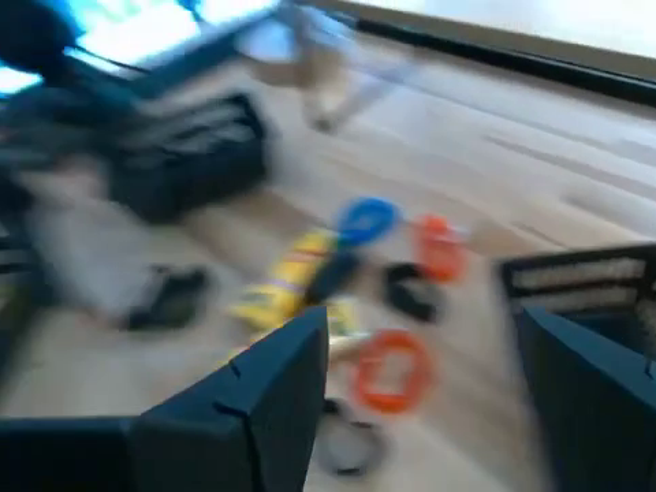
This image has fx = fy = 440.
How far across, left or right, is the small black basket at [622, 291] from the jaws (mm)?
Looks like 142mm to the right.
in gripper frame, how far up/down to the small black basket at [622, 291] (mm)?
It's 76mm down in the gripper's frame.
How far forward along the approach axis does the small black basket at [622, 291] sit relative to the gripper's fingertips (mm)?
About 167mm.
